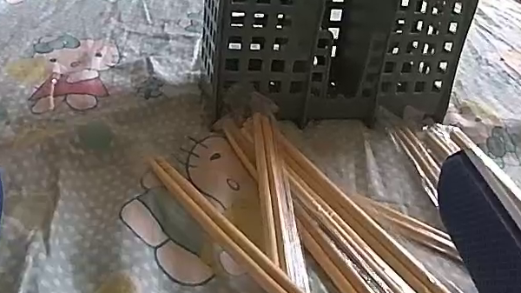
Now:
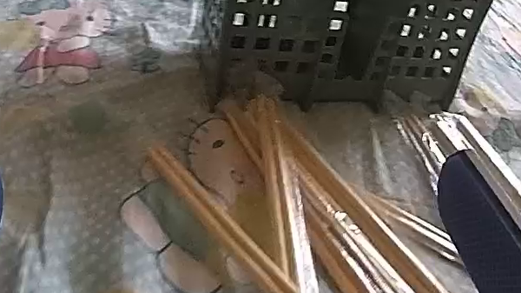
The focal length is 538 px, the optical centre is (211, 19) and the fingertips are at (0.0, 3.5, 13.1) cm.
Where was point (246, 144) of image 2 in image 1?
[241, 156]
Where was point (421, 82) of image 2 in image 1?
[413, 97]
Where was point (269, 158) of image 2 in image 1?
[262, 166]
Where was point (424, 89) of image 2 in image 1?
[416, 103]
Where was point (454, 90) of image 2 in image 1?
[447, 104]
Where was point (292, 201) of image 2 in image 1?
[283, 202]
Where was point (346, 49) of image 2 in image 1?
[337, 69]
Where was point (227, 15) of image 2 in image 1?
[220, 40]
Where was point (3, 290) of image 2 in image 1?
[10, 278]
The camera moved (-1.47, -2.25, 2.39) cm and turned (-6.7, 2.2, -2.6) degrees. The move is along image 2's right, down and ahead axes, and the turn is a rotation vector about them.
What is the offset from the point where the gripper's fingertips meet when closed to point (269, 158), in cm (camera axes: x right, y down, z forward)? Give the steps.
In image 1: (262, 166)
Lens distortion: small
Without the rotation = (262, 166) rotated by (6.7, -2.2, 2.6) degrees = (235, 102)
Disparity in y = 102 - 158 = -56 px
Pixels from centre = 102 - 19 = 83 px
Depth = (focal length * move down - pixels from centre * move ahead) / disparity = (538 * (-2.25) - 83 * 2.39) / (-56) = (-1210.5 - 198.37) / (-56) = -1408.87 / (-56) = 25.2 cm
Right of the camera ~ 2.8 cm
Down from the camera ~ 6.7 cm
From the fingertips = (right, down, depth) - fingertips = (2.8, 6.7, 25.2) - (0.0, 3.5, 13.1) = (2.8, 3.2, 12.1) cm
Is that point where the fingertips would close? no
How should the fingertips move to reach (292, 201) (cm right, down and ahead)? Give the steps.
In image 1: (283, 202)
Lens distortion: small
Without the rotation = (283, 202) rotated by (6.7, -2.2, 2.6) degrees = (253, 136)
Disparity in y = 136 - 201 = -65 px
Pixels from centre = 136 - 19 = 117 px
Depth = (focal length * move down - pixels from centre * move ahead) / disparity = (538 * (-2.25) - 117 * 2.39) / (-65) = (-1210.5 - 279.63) / (-65) = -1490.13 / (-65) = 22.9 cm
Right of the camera ~ 3.6 cm
Down from the camera ~ 8.1 cm
From the fingertips = (right, down, depth) - fingertips = (3.6, 8.1, 22.9) - (0.0, 3.5, 13.1) = (3.6, 4.6, 9.8) cm
Is that point where the fingertips would close? no
